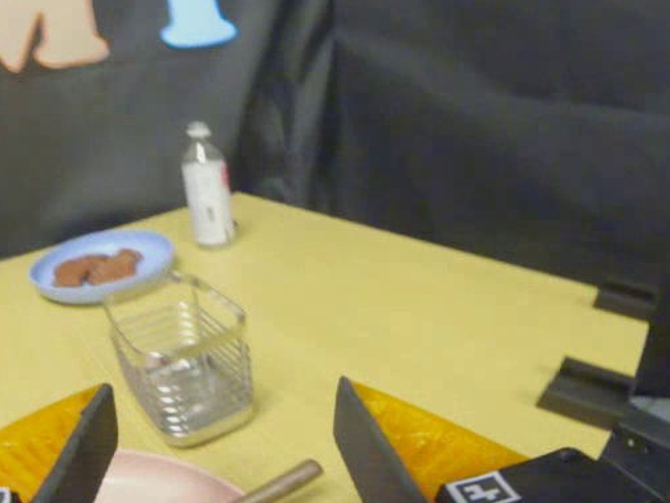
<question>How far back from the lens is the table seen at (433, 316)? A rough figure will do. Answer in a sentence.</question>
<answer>The depth at the table seen at (433, 316) is 17 inches.</answer>
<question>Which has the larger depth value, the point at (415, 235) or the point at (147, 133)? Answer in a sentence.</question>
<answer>Given the point at (415, 235) and the point at (147, 133), the farther one from the lens is the point at (415, 235).</answer>
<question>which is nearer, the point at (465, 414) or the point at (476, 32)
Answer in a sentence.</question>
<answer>Comparing how far the point at (465, 414) and the point at (476, 32) are from the camera, the nearer is the point at (465, 414).</answer>
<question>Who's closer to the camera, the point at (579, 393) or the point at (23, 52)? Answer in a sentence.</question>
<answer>Between the point at (579, 393) and the point at (23, 52), the one that comes first in depth is the point at (579, 393).</answer>
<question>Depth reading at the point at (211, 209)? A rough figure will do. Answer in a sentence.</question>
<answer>The point at (211, 209) appears at a camera distance of 24 inches.</answer>
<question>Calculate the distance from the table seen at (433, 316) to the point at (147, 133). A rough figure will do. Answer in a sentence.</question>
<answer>The vector from the table seen at (433, 316) to the point at (147, 133) has a length of 29 inches.</answer>
